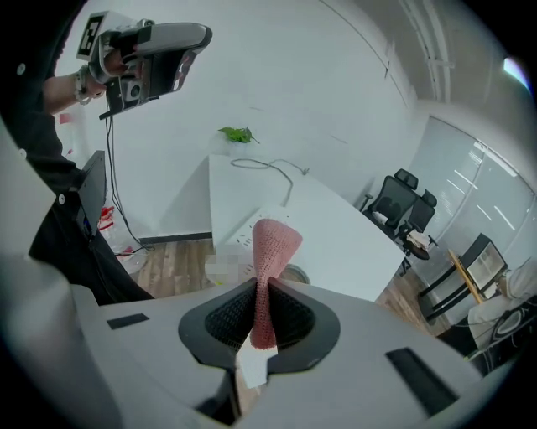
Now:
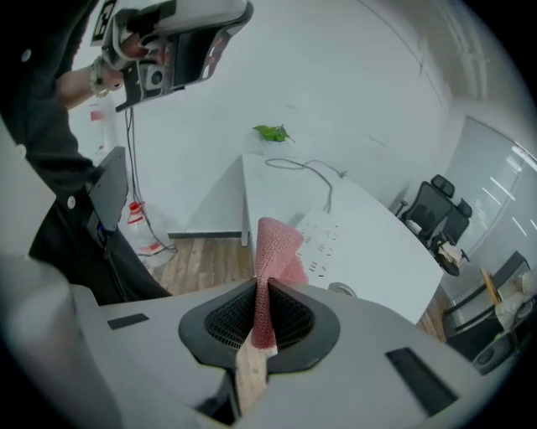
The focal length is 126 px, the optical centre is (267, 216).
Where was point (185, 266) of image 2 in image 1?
[159, 270]
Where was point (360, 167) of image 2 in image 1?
[324, 165]
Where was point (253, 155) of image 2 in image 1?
[220, 156]
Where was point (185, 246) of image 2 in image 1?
[157, 251]
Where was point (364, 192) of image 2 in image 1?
[324, 187]
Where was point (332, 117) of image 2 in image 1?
[296, 119]
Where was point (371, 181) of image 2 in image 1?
[335, 177]
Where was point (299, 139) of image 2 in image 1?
[263, 140]
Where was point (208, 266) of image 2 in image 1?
[183, 269]
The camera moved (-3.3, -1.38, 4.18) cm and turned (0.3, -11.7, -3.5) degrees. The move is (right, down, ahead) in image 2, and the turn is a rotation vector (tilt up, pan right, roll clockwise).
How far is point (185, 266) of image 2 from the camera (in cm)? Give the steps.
Same point in image 1: (159, 270)
Lens distortion: too large to triangulate
Depth by eye ≈ 87.0 cm
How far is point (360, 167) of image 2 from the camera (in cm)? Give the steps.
Same point in image 1: (324, 165)
Lens distortion: too large to triangulate
Depth by eye ≈ 93.5 cm
